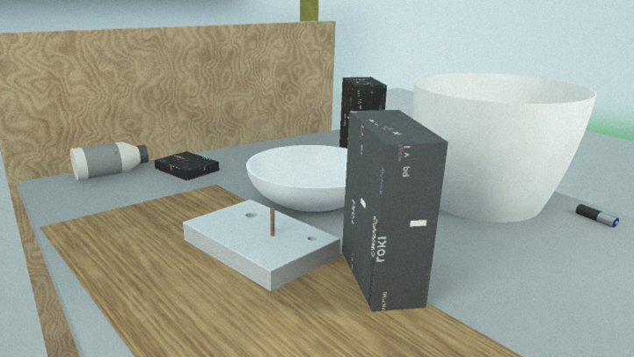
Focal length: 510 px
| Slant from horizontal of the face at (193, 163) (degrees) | 0 |
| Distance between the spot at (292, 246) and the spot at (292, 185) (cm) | 23.2 |
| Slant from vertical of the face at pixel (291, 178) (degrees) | 57 |
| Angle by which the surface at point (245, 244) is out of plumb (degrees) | 90 |
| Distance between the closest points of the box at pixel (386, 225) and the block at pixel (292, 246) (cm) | 0.6 |
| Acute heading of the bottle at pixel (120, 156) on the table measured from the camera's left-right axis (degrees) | 34 |
